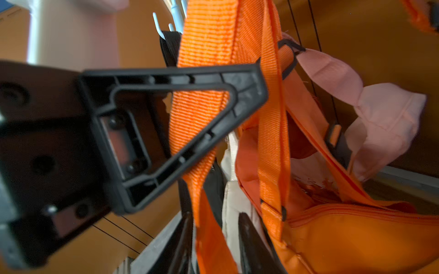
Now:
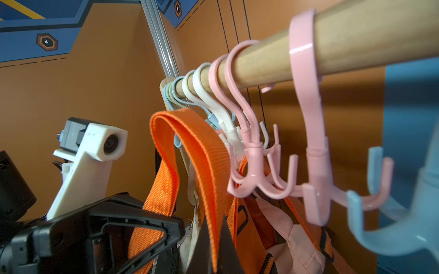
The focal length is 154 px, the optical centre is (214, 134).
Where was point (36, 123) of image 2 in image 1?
hidden
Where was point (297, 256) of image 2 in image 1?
[375, 120]
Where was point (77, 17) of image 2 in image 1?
out of view
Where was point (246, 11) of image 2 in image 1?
out of view
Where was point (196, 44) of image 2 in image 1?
out of view
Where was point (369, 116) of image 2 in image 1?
out of view
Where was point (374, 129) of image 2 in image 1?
out of view
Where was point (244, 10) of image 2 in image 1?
out of view
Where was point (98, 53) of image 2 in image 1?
out of view
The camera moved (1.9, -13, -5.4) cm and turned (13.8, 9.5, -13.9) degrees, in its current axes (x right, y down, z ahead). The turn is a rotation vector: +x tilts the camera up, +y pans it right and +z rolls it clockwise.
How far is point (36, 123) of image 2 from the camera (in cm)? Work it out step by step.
Match in image 1: hidden, so can't triangulate
Estimated depth ≈ 44.9 cm
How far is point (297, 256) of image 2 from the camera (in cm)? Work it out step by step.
Match in image 1: (375, 120)
Lens distortion: small, but non-square pixels can throw off triangulation
Estimated depth ≈ 29.0 cm
